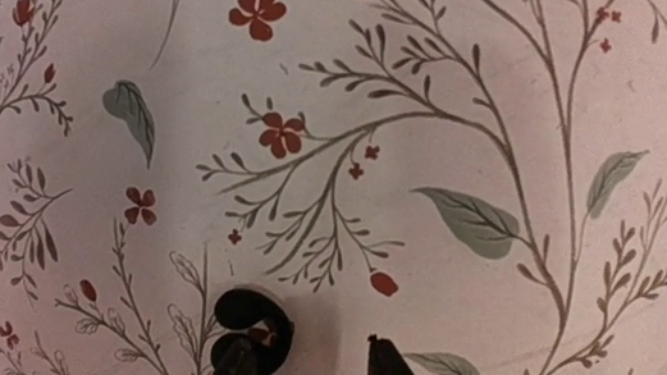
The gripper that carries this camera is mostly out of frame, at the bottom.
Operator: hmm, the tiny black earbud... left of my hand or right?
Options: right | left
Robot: left
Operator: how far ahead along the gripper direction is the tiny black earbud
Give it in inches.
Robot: 0.9 inches
